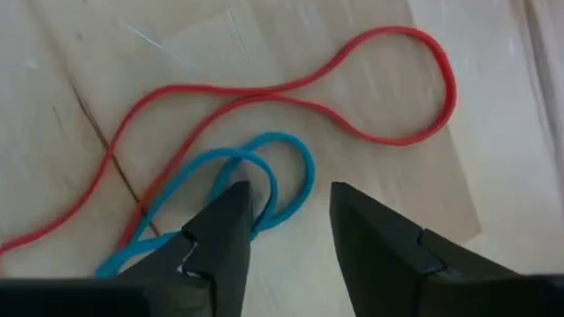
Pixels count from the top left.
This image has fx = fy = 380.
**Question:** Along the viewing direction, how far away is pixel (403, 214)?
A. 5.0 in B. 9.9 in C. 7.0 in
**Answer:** A

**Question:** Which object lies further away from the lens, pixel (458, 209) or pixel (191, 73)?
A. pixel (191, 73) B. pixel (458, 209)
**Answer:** B

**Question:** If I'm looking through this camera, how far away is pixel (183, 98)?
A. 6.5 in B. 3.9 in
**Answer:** B

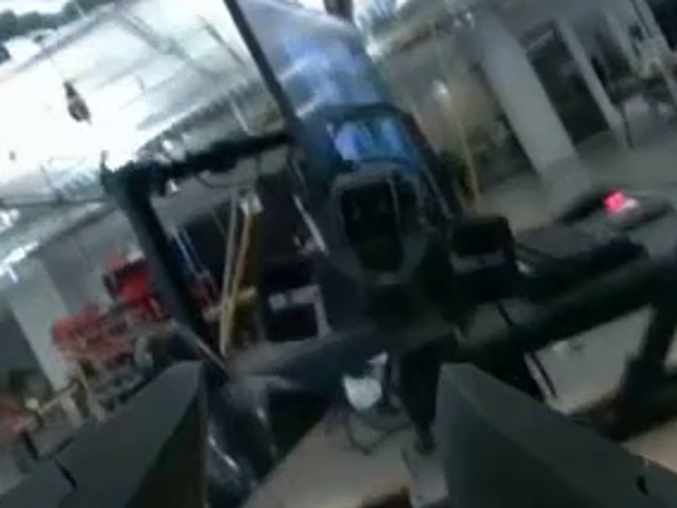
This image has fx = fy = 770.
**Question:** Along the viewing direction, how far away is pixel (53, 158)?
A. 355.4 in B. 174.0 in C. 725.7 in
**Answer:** B

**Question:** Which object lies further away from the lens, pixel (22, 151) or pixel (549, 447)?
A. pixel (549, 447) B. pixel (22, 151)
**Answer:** B

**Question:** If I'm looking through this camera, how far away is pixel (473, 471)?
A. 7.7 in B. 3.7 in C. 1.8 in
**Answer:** B

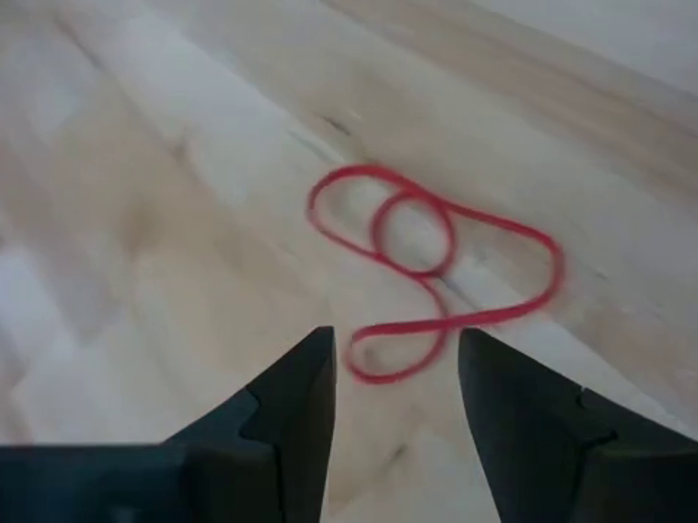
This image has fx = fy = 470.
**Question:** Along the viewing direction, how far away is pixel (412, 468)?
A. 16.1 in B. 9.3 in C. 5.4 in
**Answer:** C

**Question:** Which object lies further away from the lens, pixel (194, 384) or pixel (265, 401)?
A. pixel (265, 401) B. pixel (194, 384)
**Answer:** B

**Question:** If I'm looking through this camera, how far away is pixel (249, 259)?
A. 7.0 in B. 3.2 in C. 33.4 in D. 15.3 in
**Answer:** A

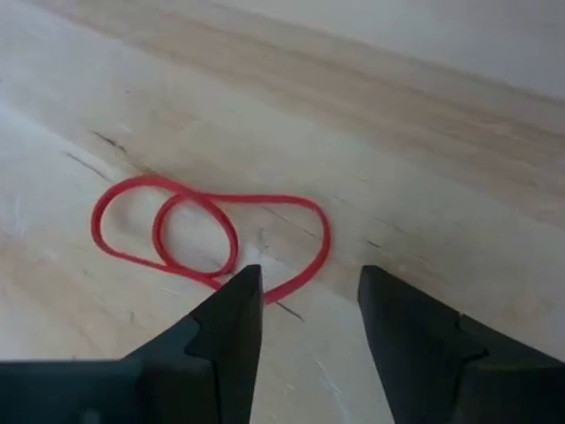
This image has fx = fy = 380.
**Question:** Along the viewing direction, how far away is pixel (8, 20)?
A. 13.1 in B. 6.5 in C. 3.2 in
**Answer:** B

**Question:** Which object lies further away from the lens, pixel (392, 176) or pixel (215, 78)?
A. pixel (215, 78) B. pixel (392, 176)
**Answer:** A

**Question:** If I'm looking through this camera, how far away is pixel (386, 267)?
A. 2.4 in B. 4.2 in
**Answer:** B

